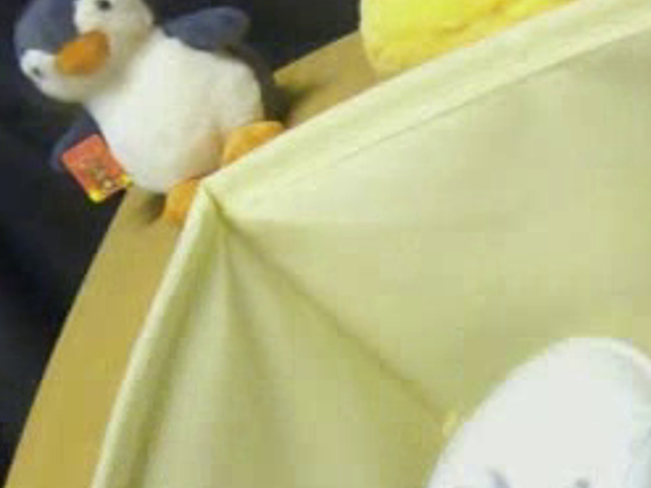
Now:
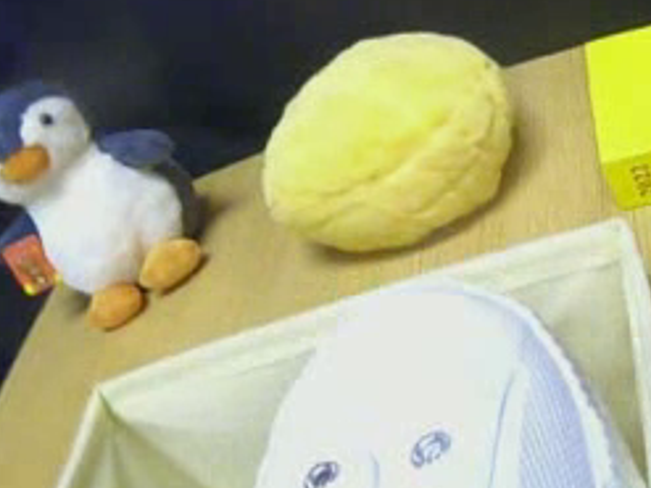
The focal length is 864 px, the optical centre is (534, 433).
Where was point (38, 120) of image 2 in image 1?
[93, 5]
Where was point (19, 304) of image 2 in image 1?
[85, 219]
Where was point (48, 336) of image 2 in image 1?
[120, 247]
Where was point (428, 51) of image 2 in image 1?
out of view
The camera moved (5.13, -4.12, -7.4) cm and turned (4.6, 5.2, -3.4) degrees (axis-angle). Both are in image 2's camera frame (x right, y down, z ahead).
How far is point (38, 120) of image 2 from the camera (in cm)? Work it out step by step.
Same point in image 1: (93, 5)
Lens distortion: too large to triangulate
Depth by eye ≈ 52.2 cm
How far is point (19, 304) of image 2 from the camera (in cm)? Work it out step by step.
Same point in image 1: (85, 219)
Lens distortion: too large to triangulate
Depth by eye ≈ 104.7 cm
